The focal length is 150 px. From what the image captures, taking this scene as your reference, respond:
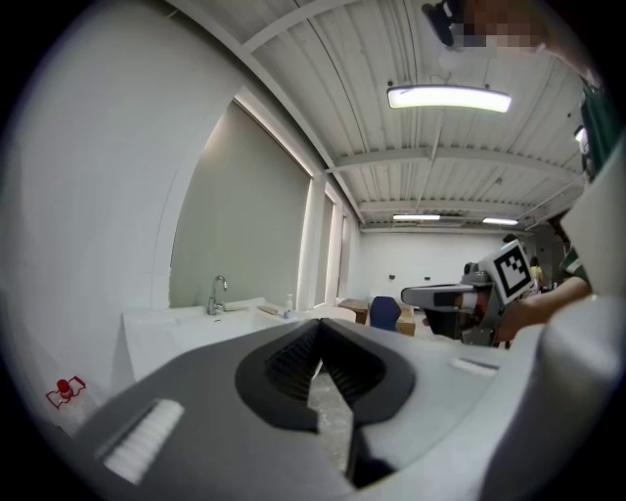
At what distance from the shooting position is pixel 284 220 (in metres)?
1.680

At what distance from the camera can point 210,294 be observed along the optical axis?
3.032 feet

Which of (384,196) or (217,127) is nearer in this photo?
(217,127)

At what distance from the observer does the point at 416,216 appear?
9.881 ft

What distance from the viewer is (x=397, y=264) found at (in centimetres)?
411.0

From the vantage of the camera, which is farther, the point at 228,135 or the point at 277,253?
the point at 277,253

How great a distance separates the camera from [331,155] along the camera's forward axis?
6.270 feet

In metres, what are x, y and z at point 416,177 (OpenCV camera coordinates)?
(1.846, -1.313, 2.204)

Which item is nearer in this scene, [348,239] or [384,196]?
[384,196]

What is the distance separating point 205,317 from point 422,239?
16.734 ft

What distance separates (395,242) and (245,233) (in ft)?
14.250

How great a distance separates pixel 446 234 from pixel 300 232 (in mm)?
4514

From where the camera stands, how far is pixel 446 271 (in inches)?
137.47

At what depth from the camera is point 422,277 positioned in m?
3.775

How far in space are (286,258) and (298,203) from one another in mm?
780

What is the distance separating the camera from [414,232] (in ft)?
13.167

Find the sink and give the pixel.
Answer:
(211,318)

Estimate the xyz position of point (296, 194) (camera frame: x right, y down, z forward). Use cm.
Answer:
(-23.3, -74.6, 189.2)
